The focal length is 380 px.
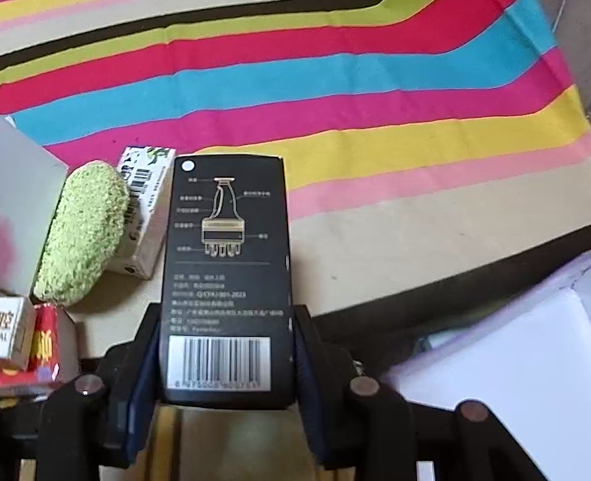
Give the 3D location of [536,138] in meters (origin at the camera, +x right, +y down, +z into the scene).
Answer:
(0.229, -0.087, 0.292)

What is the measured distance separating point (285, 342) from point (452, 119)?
26.4 centimetres

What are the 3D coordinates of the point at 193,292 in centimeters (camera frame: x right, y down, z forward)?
(-2.8, 1.5, 10.2)

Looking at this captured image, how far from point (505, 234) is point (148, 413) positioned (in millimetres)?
235

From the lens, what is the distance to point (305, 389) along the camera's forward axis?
9.0 centimetres

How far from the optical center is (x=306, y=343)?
3.80 inches

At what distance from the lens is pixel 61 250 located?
15.4cm

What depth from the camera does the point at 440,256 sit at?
21.5 centimetres

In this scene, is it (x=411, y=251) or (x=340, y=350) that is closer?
(x=340, y=350)

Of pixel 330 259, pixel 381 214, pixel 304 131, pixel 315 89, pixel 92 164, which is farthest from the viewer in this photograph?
pixel 315 89

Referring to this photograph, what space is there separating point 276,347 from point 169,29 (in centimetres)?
37.4

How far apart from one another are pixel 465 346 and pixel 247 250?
141 mm

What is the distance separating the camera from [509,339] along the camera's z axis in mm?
188

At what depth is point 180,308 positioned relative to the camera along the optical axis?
99 mm

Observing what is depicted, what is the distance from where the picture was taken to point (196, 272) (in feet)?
0.343

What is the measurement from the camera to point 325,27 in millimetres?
360

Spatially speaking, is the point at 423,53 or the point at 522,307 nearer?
the point at 522,307

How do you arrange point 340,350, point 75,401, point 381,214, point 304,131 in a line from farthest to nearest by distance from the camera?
point 304,131
point 381,214
point 340,350
point 75,401

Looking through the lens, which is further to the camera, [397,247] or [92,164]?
[397,247]

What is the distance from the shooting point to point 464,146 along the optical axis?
0.886 ft

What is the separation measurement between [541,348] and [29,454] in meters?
0.246

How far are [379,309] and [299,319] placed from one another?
102 mm

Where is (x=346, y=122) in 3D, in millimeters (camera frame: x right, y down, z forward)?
(40, -86, 270)
